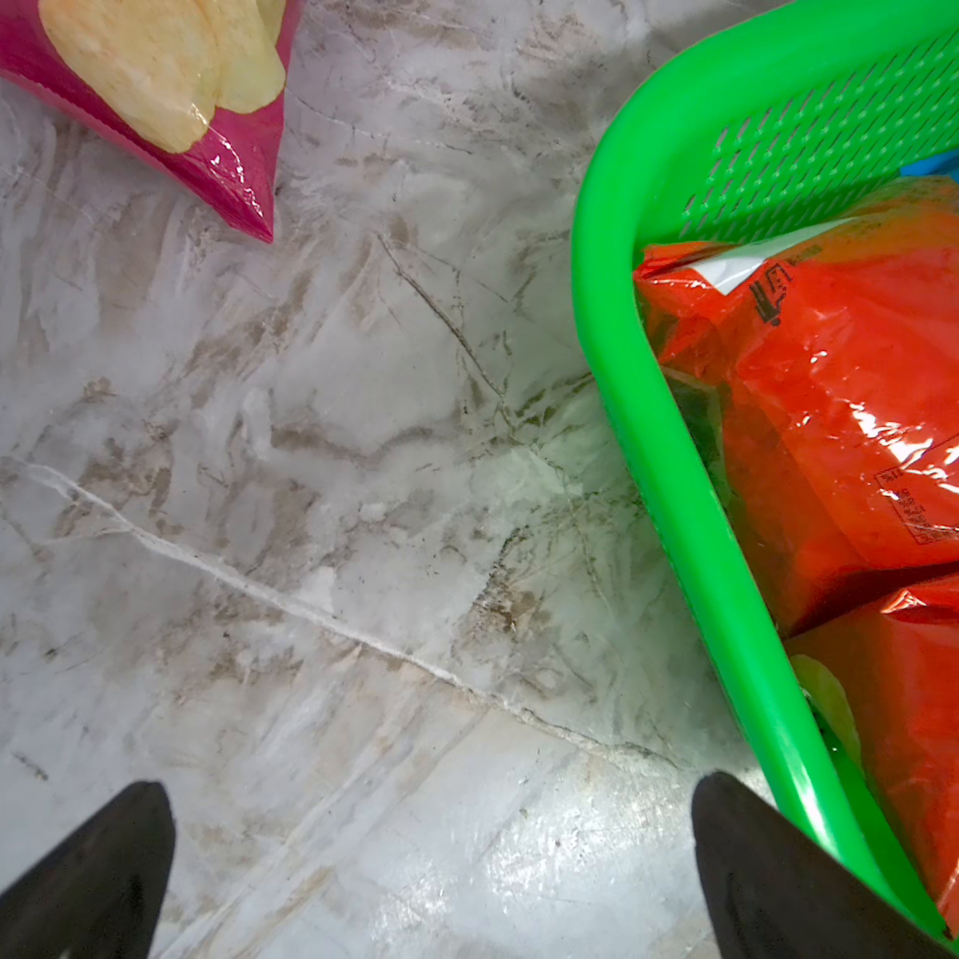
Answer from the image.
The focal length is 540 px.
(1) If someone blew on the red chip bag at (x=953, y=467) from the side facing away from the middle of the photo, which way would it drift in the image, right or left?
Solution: Left.
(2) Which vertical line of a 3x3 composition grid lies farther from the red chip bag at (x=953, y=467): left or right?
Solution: Left.
